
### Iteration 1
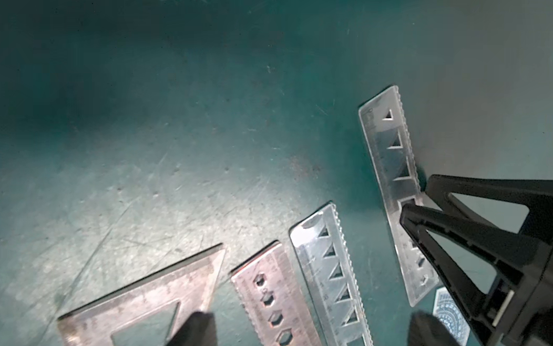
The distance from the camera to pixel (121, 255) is 16 cm.

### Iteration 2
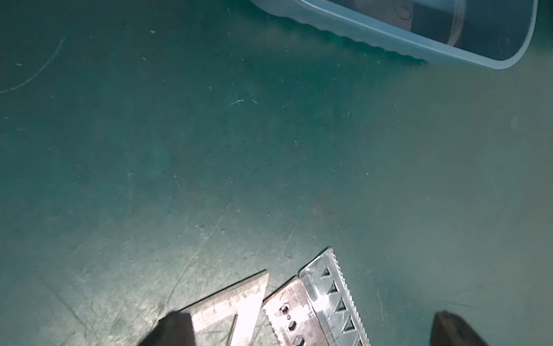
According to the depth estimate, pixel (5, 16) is 17 cm from the camera.
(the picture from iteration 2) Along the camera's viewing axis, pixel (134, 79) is 20 cm out.
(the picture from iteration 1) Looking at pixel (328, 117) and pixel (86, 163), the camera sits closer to pixel (86, 163).
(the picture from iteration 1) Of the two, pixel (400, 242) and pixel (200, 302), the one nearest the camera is pixel (200, 302).
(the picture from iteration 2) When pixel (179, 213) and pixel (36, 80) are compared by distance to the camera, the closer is pixel (36, 80).
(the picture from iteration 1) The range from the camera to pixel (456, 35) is 21 cm.
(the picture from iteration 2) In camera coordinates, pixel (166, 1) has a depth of 20 cm.
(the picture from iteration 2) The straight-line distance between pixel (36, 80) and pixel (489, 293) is 41 cm.
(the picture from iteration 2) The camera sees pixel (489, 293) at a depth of 36 cm.
